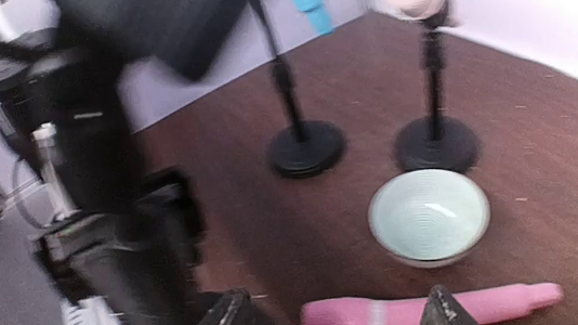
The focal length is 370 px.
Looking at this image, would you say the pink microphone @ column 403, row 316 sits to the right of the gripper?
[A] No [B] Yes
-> [B]
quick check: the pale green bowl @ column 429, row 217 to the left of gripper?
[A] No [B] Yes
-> [A]
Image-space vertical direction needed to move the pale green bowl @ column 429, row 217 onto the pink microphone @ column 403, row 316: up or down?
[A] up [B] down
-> [B]
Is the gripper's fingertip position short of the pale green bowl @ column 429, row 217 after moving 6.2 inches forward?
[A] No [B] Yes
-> [B]
